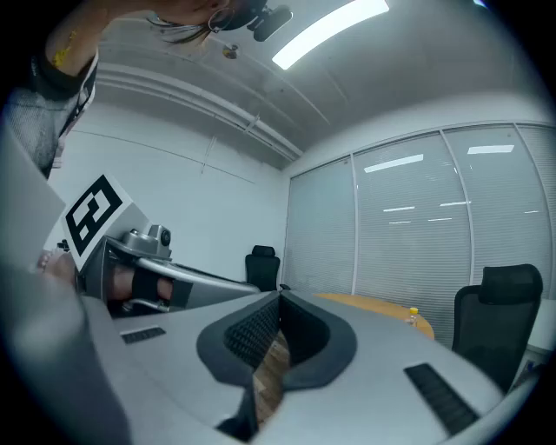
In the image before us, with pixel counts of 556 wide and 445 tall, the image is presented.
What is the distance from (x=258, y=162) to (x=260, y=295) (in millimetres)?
2424

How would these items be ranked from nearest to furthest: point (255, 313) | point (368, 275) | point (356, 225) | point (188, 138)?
point (255, 313) < point (368, 275) < point (356, 225) < point (188, 138)

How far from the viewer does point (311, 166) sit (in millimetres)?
1955

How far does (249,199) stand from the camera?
2.03 metres

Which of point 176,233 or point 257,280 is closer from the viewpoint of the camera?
point 176,233

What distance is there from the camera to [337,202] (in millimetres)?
1549

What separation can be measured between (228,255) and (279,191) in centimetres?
143.4

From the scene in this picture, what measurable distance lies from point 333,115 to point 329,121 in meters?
0.15

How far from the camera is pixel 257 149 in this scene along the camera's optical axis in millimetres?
2207

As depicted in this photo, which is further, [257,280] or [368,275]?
[257,280]

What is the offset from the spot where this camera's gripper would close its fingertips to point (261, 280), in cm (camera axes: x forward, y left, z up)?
(171.8, 27.3, -76.2)

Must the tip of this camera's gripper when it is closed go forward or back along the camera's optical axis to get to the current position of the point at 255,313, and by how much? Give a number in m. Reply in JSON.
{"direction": "back", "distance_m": 0.035}

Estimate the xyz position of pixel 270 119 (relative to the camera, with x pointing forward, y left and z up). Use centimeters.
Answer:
(215.0, 18.7, 204.0)

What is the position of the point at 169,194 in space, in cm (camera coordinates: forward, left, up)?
(135.2, 139.3, 38.3)

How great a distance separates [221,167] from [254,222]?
3.250ft

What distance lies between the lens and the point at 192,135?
1.51 m

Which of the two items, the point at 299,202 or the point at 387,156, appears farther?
the point at 299,202

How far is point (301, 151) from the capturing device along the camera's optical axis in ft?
7.04

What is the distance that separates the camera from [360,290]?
1135 millimetres

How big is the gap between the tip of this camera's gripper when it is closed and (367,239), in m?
1.43

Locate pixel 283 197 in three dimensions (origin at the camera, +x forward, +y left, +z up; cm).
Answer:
(231.4, -6.1, 47.9)

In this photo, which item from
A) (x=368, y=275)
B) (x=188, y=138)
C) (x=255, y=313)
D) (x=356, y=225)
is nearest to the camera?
(x=255, y=313)

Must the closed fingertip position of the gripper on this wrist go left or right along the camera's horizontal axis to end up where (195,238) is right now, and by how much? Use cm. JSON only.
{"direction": "left", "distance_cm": 108.1}

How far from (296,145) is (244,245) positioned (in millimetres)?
2103

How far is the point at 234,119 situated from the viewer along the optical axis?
4.816 ft

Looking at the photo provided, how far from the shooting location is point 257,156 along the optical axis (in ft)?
7.21

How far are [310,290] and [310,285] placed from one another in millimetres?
68
